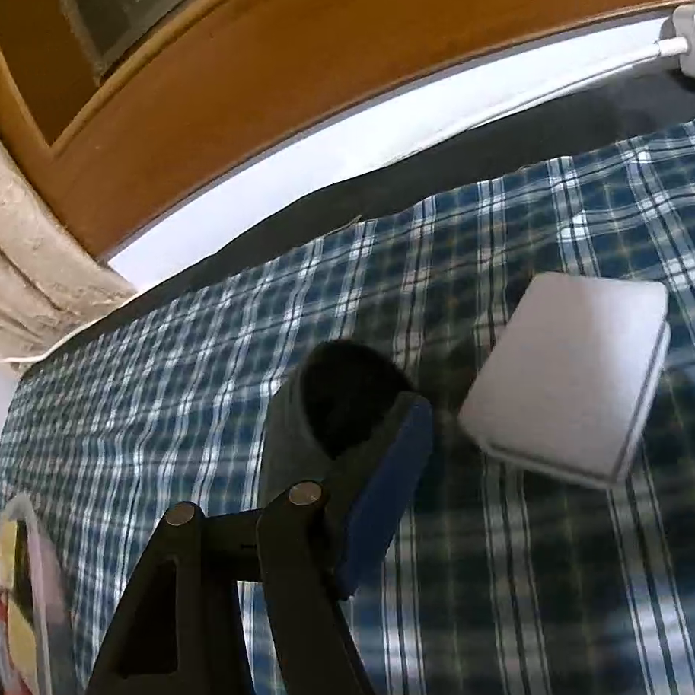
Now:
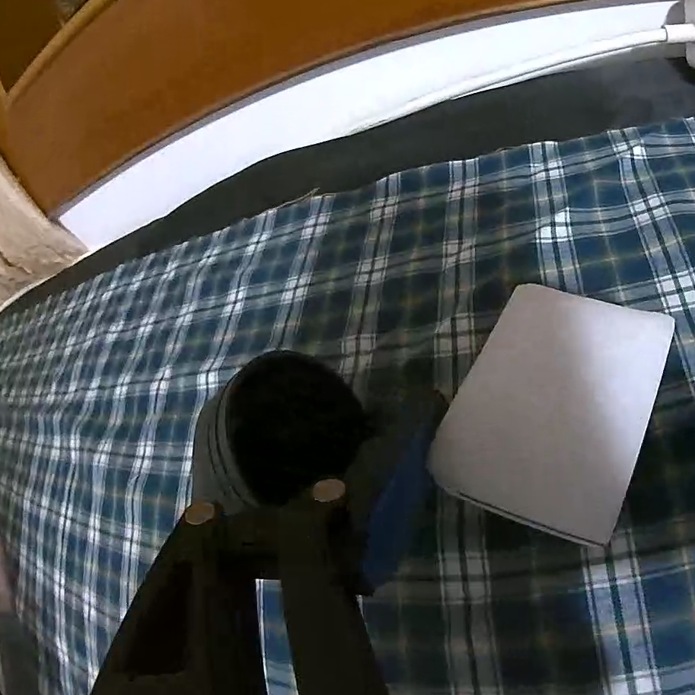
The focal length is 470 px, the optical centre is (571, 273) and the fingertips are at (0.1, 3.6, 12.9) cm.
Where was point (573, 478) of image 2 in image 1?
[587, 429]
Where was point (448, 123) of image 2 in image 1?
[470, 149]
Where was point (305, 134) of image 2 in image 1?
[343, 169]
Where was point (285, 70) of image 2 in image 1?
[319, 113]
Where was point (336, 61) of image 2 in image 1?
[365, 102]
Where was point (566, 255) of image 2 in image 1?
[585, 251]
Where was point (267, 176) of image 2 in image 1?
[311, 210]
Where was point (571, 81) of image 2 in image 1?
[579, 100]
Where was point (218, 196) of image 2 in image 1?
[266, 230]
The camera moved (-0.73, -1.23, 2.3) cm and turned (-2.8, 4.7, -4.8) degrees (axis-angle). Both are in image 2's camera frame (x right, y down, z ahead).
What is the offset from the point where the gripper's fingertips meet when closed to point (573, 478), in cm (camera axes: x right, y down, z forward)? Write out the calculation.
Same point in image 1: (587, 429)
Lens distortion: too large to triangulate
Depth ≈ 9.5 cm
Right of the camera ≈ 0.0 cm
Down from the camera ≈ 4.4 cm
Offset = (right, down, depth) − fingertips = (0.0, 4.4, 9.5) − (0.1, 3.6, 12.9) = (-0.1, 0.8, -3.4) cm
Between the fingers? maybe
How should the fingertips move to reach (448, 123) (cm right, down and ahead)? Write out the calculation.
Same point in image 1: (470, 149)
Lens distortion: too large to triangulate
Depth ≈ 22.6 cm
Right of the camera ≈ -6.3 cm
Down from the camera ≈ -7.7 cm
Offset = (right, down, depth) − fingertips = (-6.3, -7.7, 22.6) − (0.1, 3.6, 12.9) = (-6.4, -11.3, 9.7) cm
Between the fingers? no
